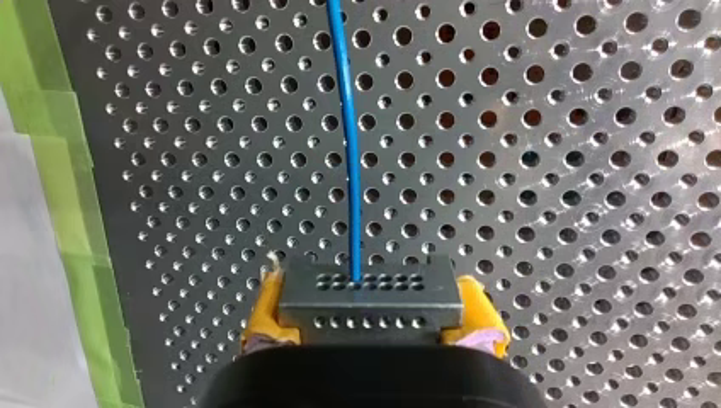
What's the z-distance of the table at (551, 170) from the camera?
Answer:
9.9 in
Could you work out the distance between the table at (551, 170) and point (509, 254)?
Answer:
2.0 in
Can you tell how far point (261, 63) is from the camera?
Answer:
10.4 in
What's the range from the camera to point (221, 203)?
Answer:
11.9 in
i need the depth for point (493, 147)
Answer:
10.0 in
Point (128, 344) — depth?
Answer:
14.5 in
